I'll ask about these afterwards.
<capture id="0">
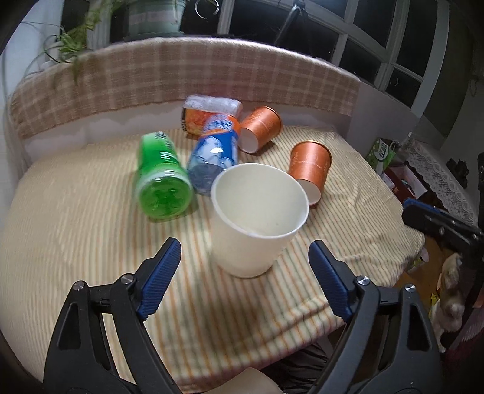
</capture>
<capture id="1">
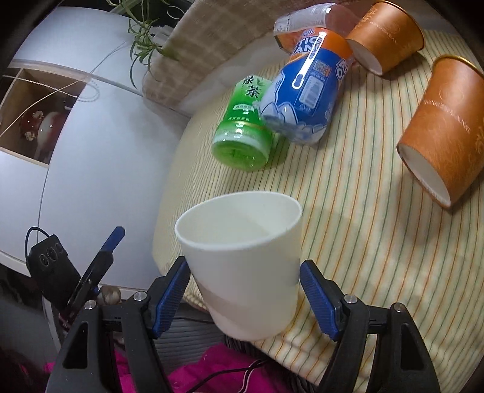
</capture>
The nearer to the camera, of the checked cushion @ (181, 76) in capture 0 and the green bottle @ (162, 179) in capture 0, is the green bottle.
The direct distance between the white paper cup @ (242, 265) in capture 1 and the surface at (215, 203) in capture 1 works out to 60 millimetres.
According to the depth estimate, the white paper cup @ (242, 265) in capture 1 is 80 millimetres from the camera.
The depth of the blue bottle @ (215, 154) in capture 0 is 214 millimetres.
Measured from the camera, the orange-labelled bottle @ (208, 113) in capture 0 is 290 millimetres away.
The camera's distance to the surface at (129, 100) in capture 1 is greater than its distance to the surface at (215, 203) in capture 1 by 302 millimetres.
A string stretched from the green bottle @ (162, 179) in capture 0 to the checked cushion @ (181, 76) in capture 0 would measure 238 millimetres.
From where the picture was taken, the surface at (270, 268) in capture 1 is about 84 millimetres away.
